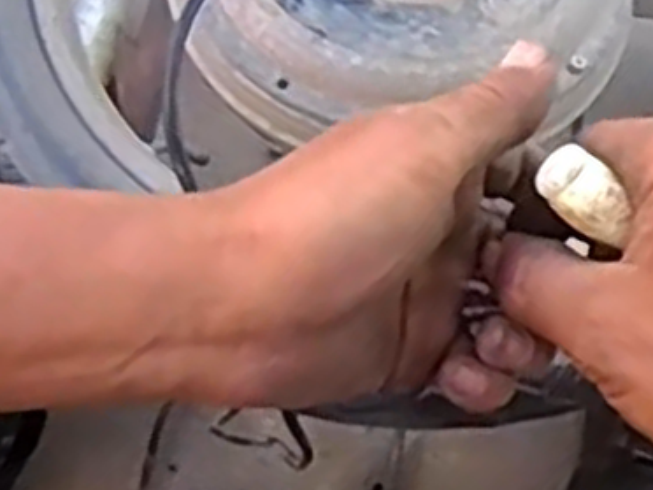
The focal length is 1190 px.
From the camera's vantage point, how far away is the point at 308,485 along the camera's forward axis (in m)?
0.76

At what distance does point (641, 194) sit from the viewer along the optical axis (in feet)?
1.02

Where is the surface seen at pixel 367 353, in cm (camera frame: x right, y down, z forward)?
(1.1, 3.1, 34.2)

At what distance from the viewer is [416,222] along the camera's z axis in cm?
30.5

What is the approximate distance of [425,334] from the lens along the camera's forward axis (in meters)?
0.36

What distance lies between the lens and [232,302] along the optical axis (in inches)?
11.74

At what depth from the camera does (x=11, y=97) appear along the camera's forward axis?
493 millimetres

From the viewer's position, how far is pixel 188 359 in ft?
1.01

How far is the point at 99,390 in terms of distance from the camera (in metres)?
0.31

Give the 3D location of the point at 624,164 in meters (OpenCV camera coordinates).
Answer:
(0.077, -0.021, 0.317)

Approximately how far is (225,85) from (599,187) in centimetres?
25.3

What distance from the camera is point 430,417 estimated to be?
0.49 meters

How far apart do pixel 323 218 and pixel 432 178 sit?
3.1 centimetres

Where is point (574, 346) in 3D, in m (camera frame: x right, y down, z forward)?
(0.063, 0.026, 0.312)
